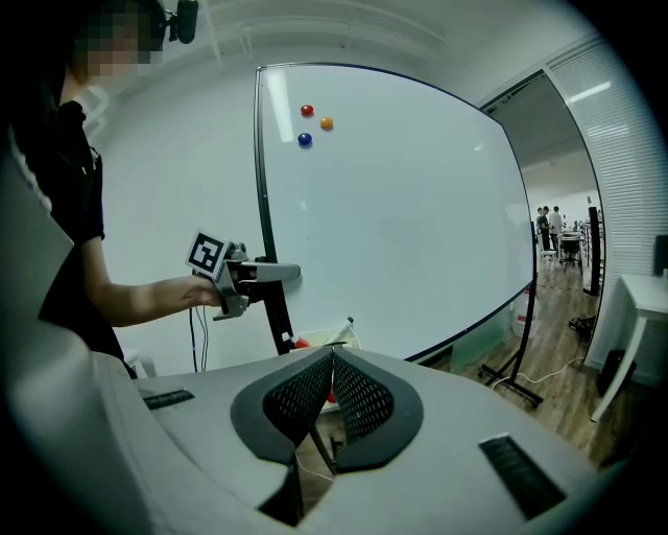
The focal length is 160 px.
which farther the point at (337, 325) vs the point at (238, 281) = The point at (337, 325).
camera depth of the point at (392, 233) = 345 mm.
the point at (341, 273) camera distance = 328 mm.
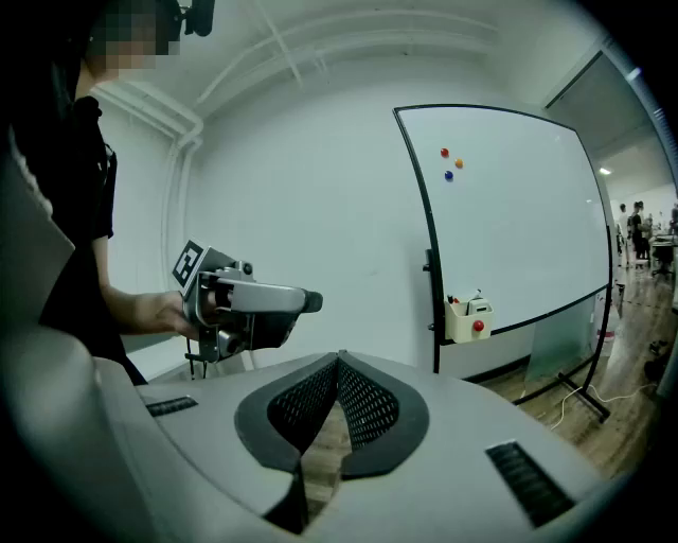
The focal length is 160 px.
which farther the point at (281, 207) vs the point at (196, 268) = The point at (281, 207).
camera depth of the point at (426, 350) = 900 mm.
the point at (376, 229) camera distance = 924 mm.
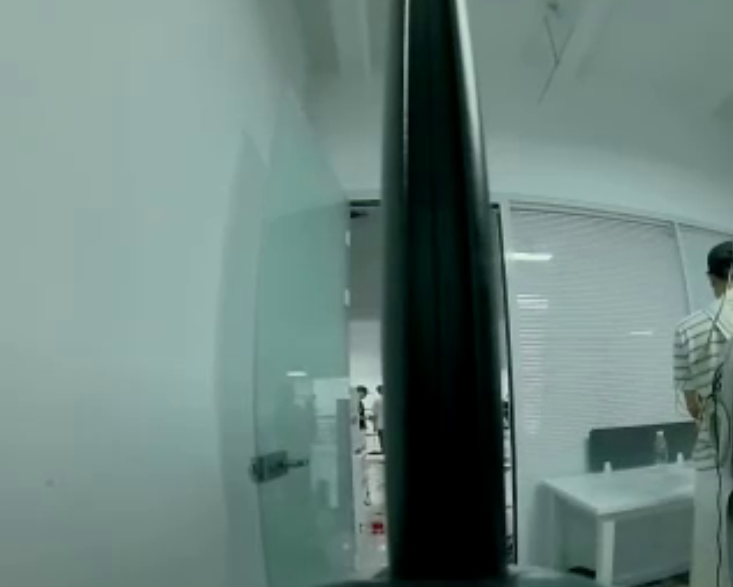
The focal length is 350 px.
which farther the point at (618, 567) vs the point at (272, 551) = The point at (618, 567).
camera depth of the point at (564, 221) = 1637 mm.
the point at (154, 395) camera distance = 660 mm.
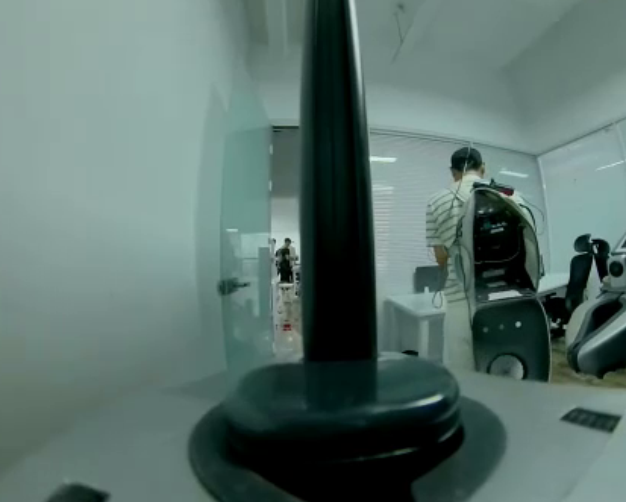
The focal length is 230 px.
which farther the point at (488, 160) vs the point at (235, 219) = The point at (488, 160).
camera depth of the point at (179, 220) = 840 mm.
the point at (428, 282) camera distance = 1666 mm.
